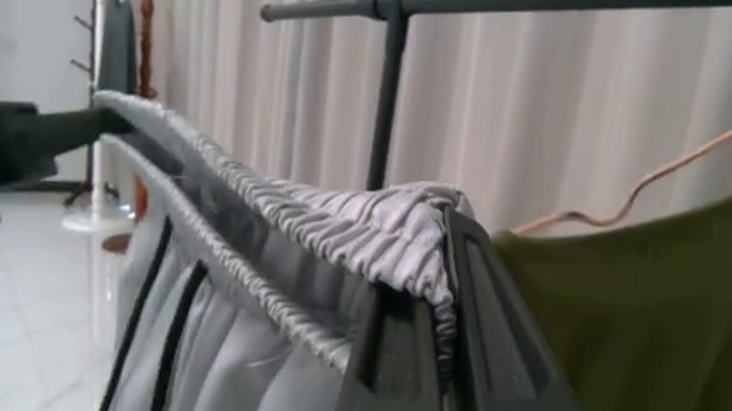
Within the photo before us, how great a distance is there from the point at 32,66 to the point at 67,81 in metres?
0.261

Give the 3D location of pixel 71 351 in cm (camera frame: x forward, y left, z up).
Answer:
(191.0, 103.9, -51.7)

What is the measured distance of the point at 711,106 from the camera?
96.1 cm

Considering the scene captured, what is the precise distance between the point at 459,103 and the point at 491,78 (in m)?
0.143

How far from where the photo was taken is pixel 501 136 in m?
1.356

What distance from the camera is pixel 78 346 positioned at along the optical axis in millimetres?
1954

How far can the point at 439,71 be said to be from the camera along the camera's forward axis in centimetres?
151.4

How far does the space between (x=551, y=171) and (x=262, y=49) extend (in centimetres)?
147.0

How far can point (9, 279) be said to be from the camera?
246.2cm

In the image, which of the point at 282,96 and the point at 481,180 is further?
the point at 282,96

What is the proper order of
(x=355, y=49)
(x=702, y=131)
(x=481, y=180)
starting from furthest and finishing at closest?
(x=355, y=49), (x=481, y=180), (x=702, y=131)

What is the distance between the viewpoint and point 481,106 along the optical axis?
55.03 inches

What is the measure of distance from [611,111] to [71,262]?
263.6cm

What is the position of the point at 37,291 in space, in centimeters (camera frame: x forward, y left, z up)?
(237.2, 142.4, -37.4)

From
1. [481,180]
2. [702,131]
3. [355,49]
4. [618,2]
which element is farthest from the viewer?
[355,49]

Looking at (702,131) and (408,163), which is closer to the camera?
(702,131)

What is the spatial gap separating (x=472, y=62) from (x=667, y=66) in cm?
50.5

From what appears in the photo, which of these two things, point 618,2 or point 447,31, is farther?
point 447,31

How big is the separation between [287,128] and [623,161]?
4.227 feet

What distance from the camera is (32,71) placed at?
4.352 metres

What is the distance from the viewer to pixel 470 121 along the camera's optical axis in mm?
1426

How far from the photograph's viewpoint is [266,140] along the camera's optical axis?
2.287m

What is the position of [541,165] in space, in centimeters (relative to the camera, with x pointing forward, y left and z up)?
(127.3, -41.5, 9.4)
